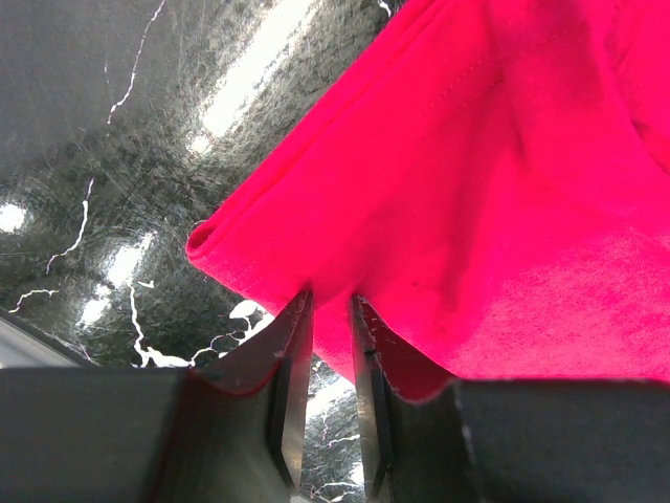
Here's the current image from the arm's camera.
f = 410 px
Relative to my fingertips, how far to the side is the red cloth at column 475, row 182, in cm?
right by 4.3cm
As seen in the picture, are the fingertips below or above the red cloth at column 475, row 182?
below
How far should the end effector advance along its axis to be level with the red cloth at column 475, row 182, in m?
0.012m
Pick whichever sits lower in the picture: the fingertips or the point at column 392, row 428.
the point at column 392, row 428
